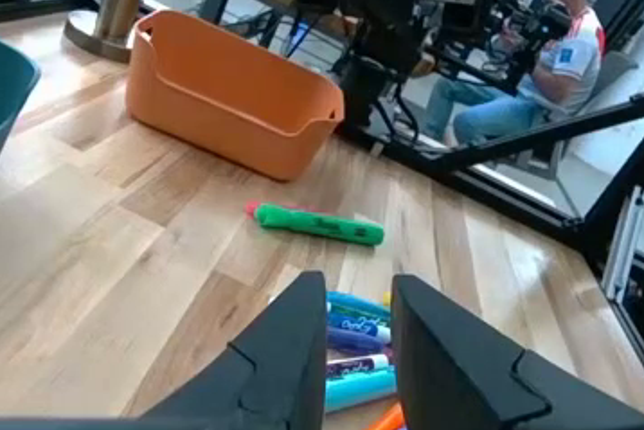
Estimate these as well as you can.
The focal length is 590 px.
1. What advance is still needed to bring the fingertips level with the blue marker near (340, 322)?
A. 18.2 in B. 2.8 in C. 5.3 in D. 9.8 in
D. 9.8 in
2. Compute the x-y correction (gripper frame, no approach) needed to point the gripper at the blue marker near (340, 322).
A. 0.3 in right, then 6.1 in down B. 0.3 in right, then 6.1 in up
A. 0.3 in right, then 6.1 in down
